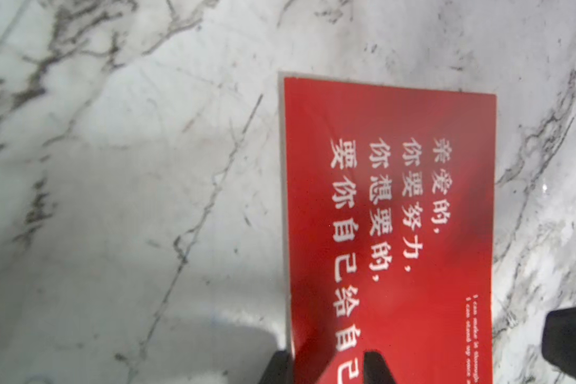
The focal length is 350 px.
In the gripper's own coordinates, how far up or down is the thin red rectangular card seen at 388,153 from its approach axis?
1.8 inches up.
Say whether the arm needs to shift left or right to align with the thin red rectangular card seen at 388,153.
Right.
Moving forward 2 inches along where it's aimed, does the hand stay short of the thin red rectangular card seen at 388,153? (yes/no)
No.
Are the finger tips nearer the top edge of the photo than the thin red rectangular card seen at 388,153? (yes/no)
No.
